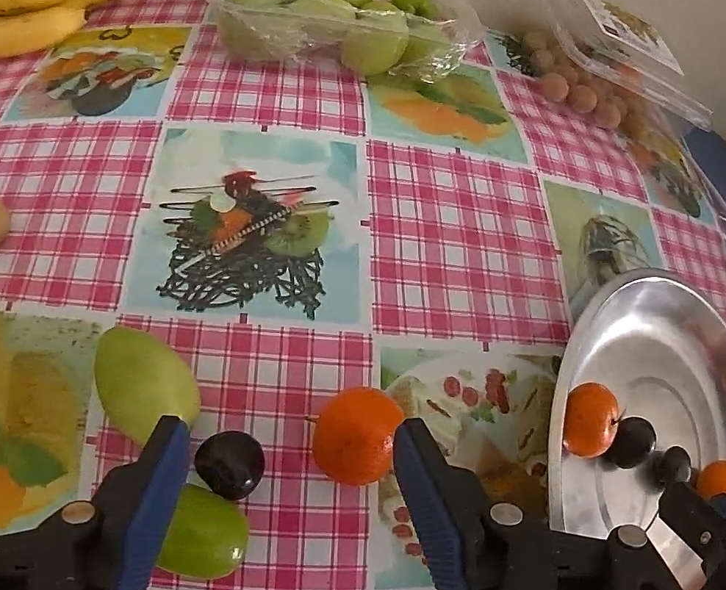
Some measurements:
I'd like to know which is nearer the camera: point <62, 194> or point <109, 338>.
Point <109, 338>
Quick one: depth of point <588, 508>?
8.2 in
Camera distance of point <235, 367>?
7.7 in
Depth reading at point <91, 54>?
10.2 in
